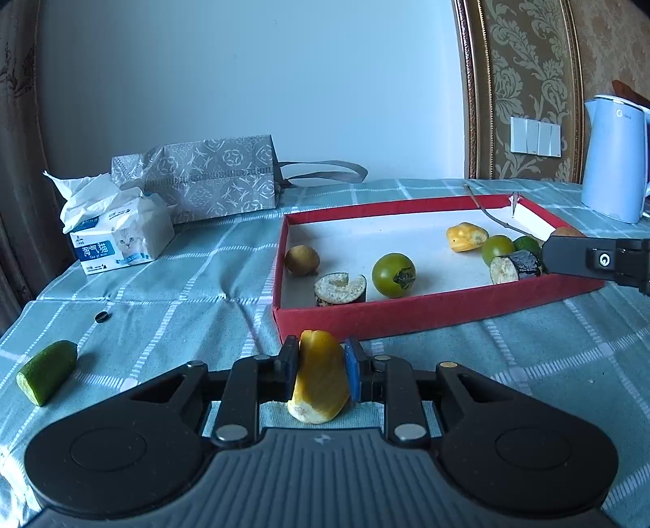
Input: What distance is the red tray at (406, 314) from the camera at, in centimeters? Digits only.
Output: 19.1
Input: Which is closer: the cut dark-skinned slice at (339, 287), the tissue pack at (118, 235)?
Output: cut dark-skinned slice
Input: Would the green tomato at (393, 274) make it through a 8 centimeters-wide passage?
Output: Yep.
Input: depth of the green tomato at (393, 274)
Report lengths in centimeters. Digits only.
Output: 21.9
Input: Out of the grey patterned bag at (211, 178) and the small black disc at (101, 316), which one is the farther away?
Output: grey patterned bag
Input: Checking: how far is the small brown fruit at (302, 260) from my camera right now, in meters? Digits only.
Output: 0.269
